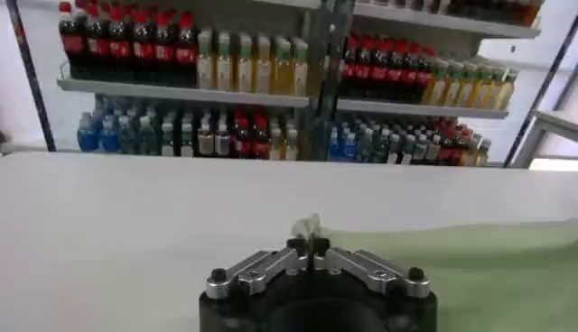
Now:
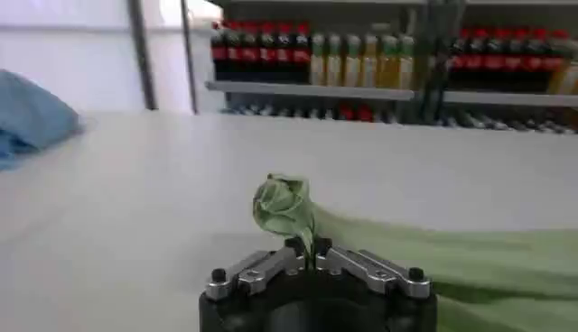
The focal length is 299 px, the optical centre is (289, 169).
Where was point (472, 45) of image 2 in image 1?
[361, 55]
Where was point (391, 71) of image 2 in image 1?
[286, 77]
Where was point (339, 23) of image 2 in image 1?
[230, 17]
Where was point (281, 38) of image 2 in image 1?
[159, 31]
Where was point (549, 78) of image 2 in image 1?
[423, 90]
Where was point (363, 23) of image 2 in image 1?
[256, 19]
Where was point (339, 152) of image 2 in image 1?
[209, 218]
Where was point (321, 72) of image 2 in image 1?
[210, 75]
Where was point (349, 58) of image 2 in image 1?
[240, 60]
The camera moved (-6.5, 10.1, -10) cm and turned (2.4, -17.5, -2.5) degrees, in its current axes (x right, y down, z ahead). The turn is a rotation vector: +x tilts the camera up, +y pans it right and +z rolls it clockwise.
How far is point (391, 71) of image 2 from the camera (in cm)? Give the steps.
Match in image 1: (286, 77)
Lens distortion: small
Corrected for the turn = (286, 77) rotated by (-2.4, 17.5, 2.5) degrees = (383, 89)
Parallax in y = 89 - 71 = 18 px
Pixels from centre = 89 - 169 = -80 px
Depth = (focal length * move down - pixels from centre * move ahead) / parallax = (299 * 10.1 - (-80) * (-10)) / 18 = (3019.9 - 800) / 18 = 2219.9 / 18 = 123.3 cm
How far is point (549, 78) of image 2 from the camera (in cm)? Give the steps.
Match in image 1: (423, 90)
Lens distortion: small
Corrected for the turn = (423, 90) rotated by (-2.4, 17.5, 2.5) degrees = (556, 97)
Parallax in y = 97 - 78 = 19 px
Pixels from centre = 97 - 169 = -72 px
Depth = (focal length * move down - pixels from centre * move ahead) / parallax = (299 * 10.1 - (-72) * (-10)) / 19 = (3019.9 - 720) / 19 = 2299.9 / 19 = 121.0 cm
